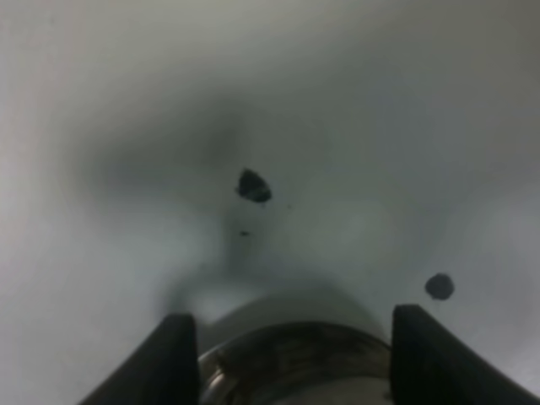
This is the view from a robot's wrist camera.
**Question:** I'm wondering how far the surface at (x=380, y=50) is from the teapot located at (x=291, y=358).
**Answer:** 9.4 cm

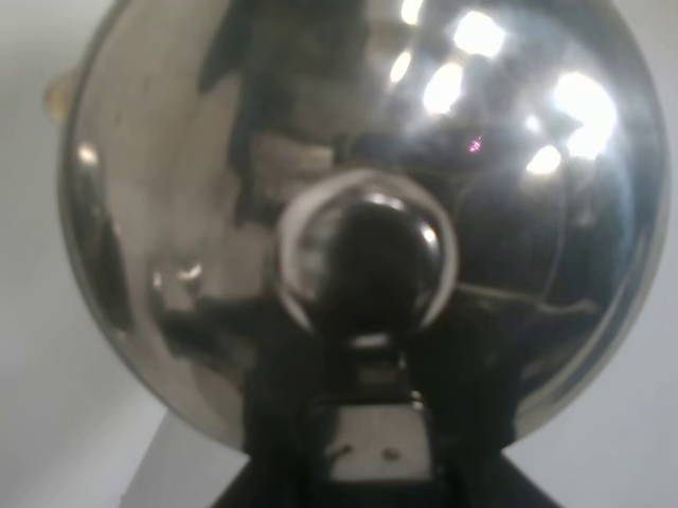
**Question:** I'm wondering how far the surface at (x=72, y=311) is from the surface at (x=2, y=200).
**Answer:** 5.6 cm

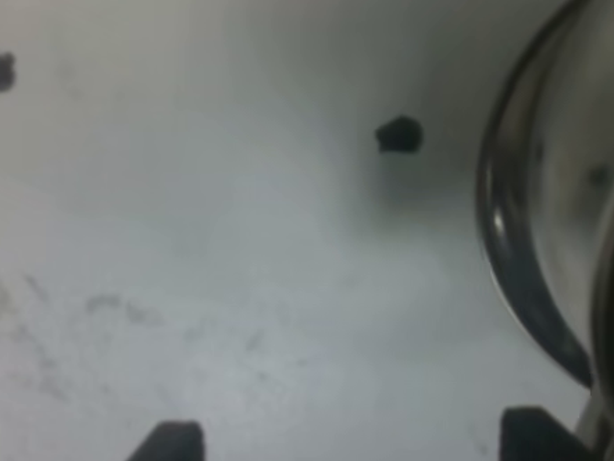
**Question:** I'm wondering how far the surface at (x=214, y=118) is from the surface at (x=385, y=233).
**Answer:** 4.3 cm

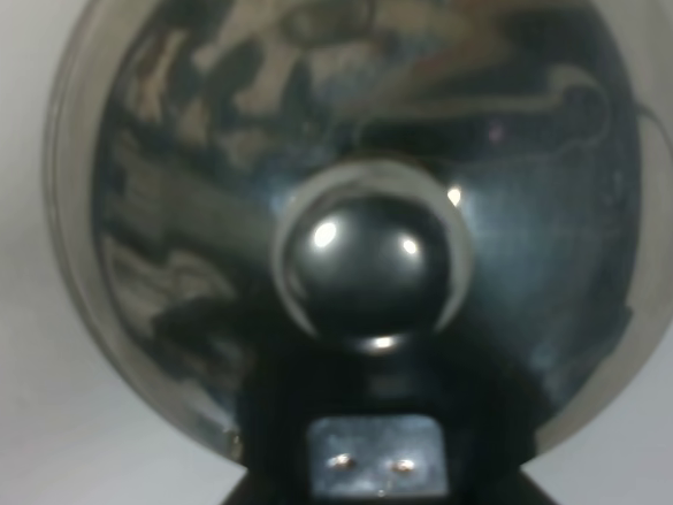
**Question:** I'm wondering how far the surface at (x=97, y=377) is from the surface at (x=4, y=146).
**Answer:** 8.7 cm

